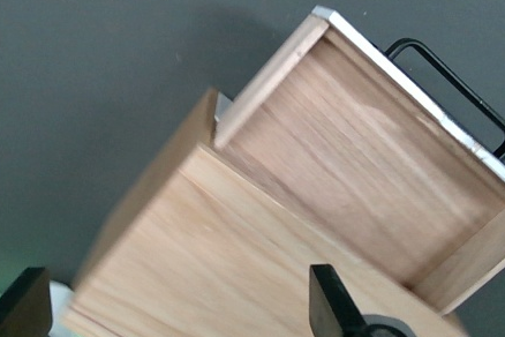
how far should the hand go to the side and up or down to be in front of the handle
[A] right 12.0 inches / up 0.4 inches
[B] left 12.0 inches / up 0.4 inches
A
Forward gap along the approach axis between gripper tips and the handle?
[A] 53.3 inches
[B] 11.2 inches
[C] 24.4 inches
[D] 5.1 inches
B
